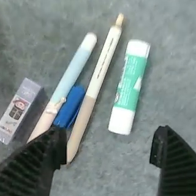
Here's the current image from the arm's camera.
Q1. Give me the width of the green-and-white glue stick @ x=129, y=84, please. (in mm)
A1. About 19 millimetres

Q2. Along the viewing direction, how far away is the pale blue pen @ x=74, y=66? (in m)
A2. About 0.240 metres

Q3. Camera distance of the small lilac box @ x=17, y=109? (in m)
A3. About 0.236 metres

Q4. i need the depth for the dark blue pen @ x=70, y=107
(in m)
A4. About 0.240 metres

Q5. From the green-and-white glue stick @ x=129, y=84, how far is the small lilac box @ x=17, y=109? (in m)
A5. About 0.097 metres

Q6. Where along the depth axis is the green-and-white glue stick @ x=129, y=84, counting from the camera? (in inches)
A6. About 9.2 inches

